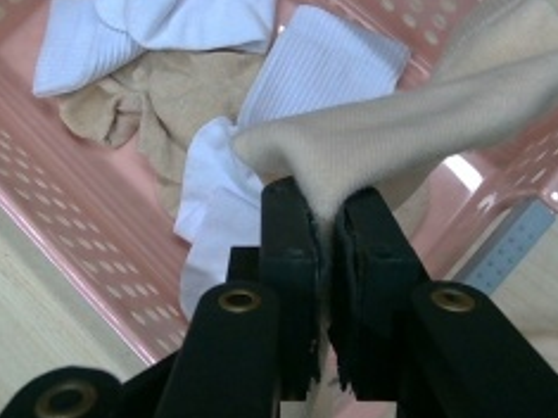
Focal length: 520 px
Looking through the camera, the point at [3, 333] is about 28 centimeters away.
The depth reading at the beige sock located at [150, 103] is 27 centimeters.
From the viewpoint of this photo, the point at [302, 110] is 27 centimeters away.
